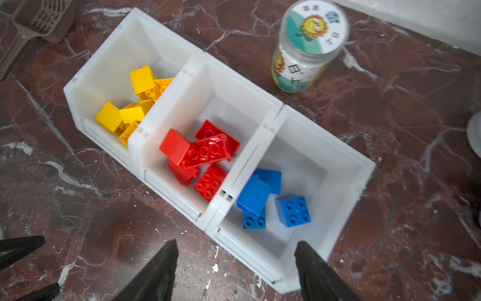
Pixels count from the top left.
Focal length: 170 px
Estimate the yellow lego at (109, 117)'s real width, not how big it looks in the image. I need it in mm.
38 mm wide.
